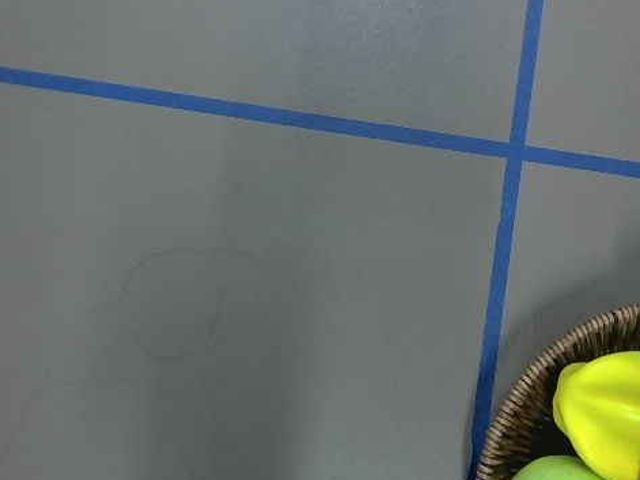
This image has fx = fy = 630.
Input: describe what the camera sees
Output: A mostly empty grey surface is crossed by blue lines that meet near the upper right. In the bottom right corner, part of a brown woven basket holds a bright yellow item and a green one. There are faint curved marks on the grey surface to the left.
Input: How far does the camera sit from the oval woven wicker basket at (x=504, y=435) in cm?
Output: Maybe 35.4 centimetres.
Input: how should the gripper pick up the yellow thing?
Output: Come in from above and close gently around its sides, keeping clear of the basket rim.
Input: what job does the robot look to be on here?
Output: Probably picking items from or placing them into the woven basket, though no motion is visible to confirm it.
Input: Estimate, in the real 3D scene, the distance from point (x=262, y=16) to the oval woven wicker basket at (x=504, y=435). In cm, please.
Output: Roughly 29.7 centimetres.
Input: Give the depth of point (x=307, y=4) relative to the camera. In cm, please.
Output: Point (x=307, y=4) sits about 40.8 centimetres away.
